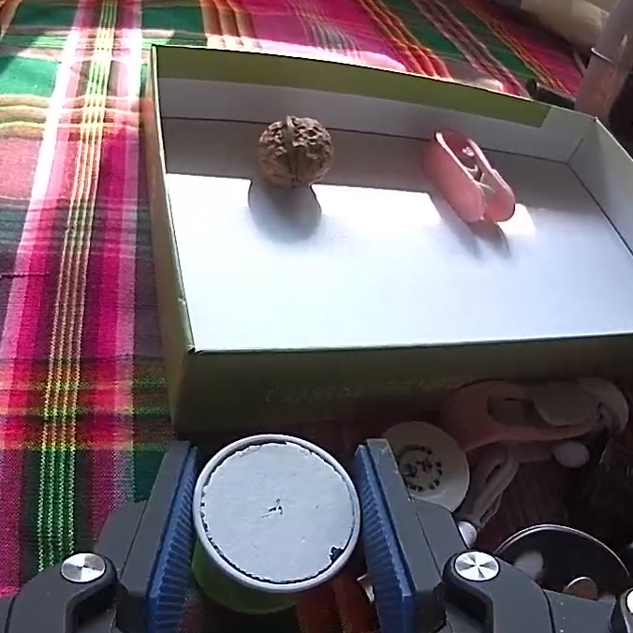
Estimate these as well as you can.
If the photo were cut along a vertical line running between the walnut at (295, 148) and the pink clip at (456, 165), which piece would hold the walnut, the left or right one?
a: right
b: left
Answer:
b
Relative to the pink clip, is steering to the left a move toward or away from it?
a: away from
b: toward
Answer:
a
